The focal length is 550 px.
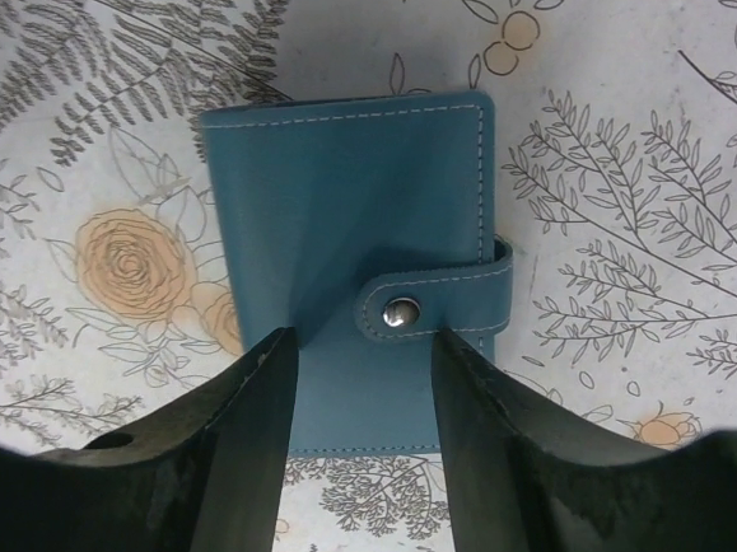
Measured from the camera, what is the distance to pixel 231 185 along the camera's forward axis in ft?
0.453

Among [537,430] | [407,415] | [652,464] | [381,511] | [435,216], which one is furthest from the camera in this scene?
[381,511]

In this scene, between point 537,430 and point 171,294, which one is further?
point 171,294

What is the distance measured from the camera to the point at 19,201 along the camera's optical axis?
0.561 feet

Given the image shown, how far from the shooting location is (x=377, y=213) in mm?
136

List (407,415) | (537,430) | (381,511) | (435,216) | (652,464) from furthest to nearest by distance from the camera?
1. (381,511)
2. (407,415)
3. (435,216)
4. (537,430)
5. (652,464)

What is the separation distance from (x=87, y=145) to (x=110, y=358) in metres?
0.074

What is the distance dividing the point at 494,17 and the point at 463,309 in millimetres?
75

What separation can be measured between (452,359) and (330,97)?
7.9 cm

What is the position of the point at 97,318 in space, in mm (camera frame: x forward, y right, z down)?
(186, -92, 14)

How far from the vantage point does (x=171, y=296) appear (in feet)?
0.590

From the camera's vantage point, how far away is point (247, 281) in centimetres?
14.8

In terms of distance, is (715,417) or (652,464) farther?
(715,417)

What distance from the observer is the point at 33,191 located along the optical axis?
169 mm

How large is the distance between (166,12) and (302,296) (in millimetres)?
84

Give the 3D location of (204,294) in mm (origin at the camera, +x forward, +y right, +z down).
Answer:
(178, -53, 6)

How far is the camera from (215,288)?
17.7 cm

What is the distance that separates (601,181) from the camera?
153 mm

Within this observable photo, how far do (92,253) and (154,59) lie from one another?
0.217ft

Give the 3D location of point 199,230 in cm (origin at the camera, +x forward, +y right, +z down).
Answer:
(17.0, -5.2, -1.4)

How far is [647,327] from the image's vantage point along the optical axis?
0.169 meters

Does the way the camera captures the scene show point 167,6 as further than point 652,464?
Yes

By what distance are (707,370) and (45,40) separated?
220 millimetres
